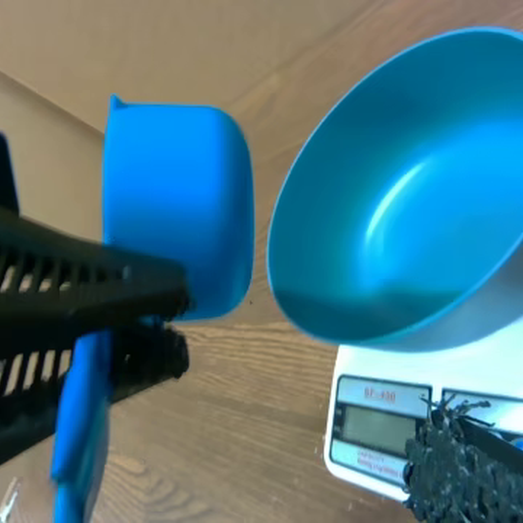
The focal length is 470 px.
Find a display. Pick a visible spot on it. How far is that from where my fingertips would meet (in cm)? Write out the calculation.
Where the fingertips would meet: pixel (192, 432), depth ≈ 9.5 cm
Display: pixel (379, 429), depth ≈ 27.6 cm
Forward = object depth - fingertip depth = 27.6 - 9.5 = 18.1 cm
Right of the fingertips ≈ 11.0 cm
Down from the fingertips ≈ 6.5 cm
Straight-line distance = √(forward² + right² + down²) = √(18.1² + 11.0² + 6.5²) = 22.2 cm
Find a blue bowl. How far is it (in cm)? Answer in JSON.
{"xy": [435, 204], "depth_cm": 28.5}
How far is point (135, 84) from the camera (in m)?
0.777
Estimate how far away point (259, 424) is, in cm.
39.0
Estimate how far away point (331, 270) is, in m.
0.303
